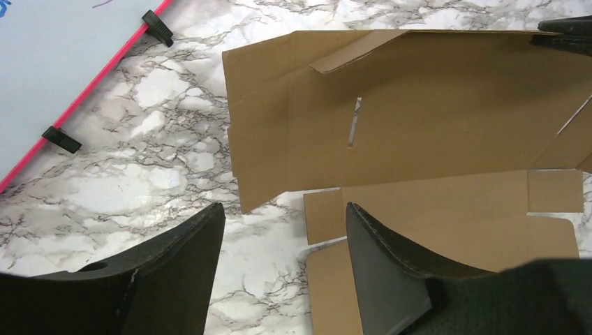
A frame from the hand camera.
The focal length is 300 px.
[request] With the black clip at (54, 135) as the goal, is the required motion of the slit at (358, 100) to the left or to the right in the image?
A: right
B: left
[reply] B
[request] To get the whiteboard at (64, 36) to the paper box at (430, 120), which way does it have to go in the frame: down or up?
A: down
B: up
[reply] A
[request] In image coordinates, is the black clip located right or left of the paper box at (430, 120)?
A: right
B: left
[reply] B
